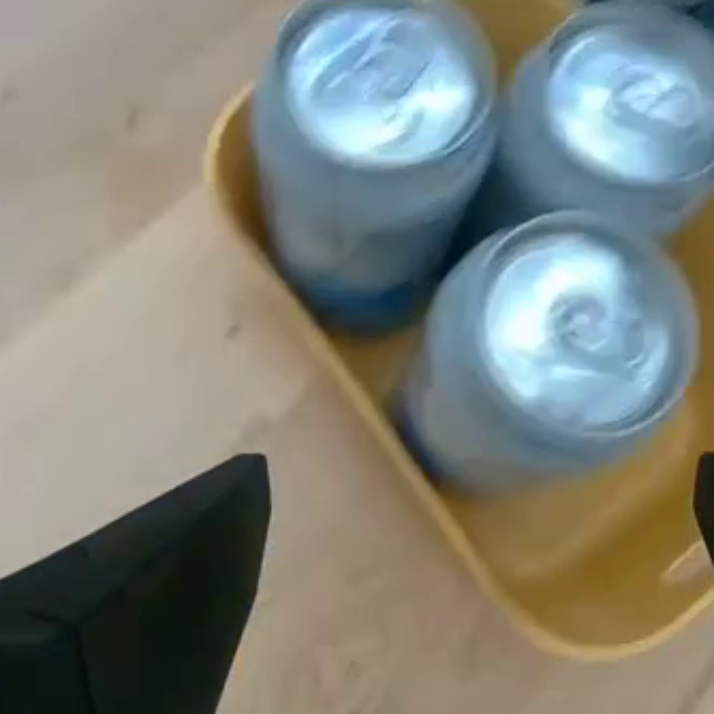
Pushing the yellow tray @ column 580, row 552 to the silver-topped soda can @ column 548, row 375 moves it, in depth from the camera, closer
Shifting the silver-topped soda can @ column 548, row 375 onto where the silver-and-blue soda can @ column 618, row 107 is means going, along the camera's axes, 2 centimeters right, 7 centimeters up and 2 centimeters forward.
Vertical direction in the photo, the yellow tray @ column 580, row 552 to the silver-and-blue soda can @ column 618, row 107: up.
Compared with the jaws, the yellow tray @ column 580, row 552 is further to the right in the image.
